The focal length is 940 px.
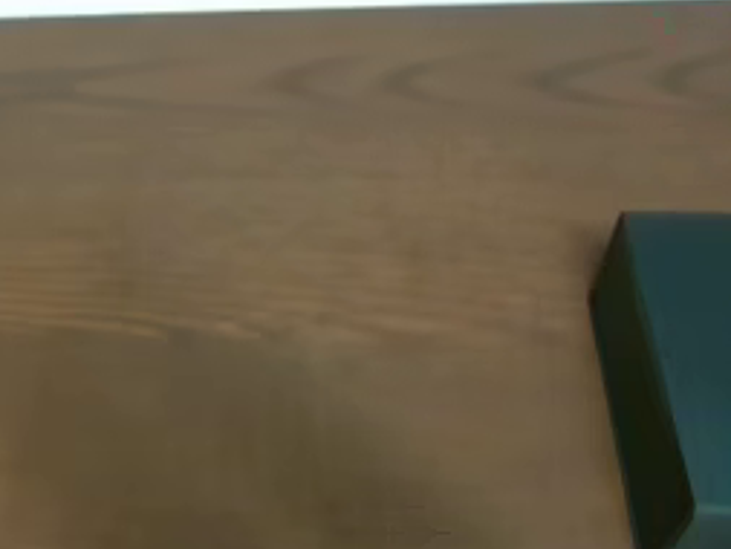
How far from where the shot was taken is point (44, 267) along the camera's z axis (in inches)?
24.40

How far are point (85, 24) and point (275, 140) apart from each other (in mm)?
232

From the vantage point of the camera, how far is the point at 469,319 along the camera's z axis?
23.93 inches

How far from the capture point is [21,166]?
0.68m

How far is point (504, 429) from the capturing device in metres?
0.56

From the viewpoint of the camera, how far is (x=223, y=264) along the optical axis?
62.9 cm

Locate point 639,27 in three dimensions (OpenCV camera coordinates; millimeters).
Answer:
(211, -196, 801)

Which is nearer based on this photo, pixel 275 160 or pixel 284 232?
pixel 284 232

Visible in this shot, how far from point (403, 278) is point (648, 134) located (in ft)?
0.73

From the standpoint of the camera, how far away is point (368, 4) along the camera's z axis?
81.2cm

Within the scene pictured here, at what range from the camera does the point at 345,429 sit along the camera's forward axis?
0.55 meters

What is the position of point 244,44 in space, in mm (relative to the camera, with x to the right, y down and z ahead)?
(-103, -192, 781)

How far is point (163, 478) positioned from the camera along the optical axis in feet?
1.72

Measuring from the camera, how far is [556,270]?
2.089ft

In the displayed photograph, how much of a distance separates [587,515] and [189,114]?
40.9 cm

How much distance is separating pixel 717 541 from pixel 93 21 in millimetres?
624

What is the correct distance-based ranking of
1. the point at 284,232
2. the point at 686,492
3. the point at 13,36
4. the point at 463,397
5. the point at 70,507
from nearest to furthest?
the point at 686,492 → the point at 70,507 → the point at 463,397 → the point at 284,232 → the point at 13,36

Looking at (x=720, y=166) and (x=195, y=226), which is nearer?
(x=195, y=226)

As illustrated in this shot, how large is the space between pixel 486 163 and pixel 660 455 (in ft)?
0.90

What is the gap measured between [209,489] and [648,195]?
0.36m

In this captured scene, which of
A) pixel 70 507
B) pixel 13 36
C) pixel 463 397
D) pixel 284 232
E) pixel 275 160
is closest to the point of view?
pixel 70 507

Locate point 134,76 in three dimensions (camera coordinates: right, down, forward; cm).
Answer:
(-19.0, -16.3, 75.4)

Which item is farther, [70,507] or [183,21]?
[183,21]
